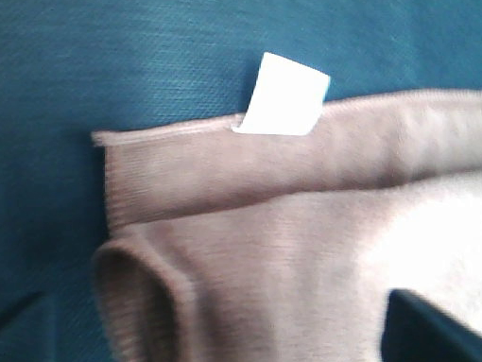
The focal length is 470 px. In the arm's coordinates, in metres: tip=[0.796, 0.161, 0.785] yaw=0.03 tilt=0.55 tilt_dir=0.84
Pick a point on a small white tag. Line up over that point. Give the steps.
Small white tag: at (282, 94)
Going straight down, the gripper lands at: (163, 292)
Error right in the picture ≈ 0.049 m
Error up in the picture ≈ 0.078 m
Picture right, in the arm's axes = (cos(yaw), sin(yaw)) = (cos(0.03), sin(0.03)) = (1.000, 0.030)
Picture up, in the arm's axes = (-sin(yaw), cos(yaw)) = (-0.030, 1.000)
Move = error right * picture right + error up * picture up = 0.049 * (1.000, 0.030) + 0.078 * (-0.030, 1.000) = (0.047, 0.079) m
Goal = tip + move = (0.796, 0.161) + (0.047, 0.079) = (0.843, 0.240) m
Distance to move = sqrt(0.047^2 + 0.079^2) = 0.092 m
Already lined up (within 0.02 m)? 0.092 >= 0.02, so no
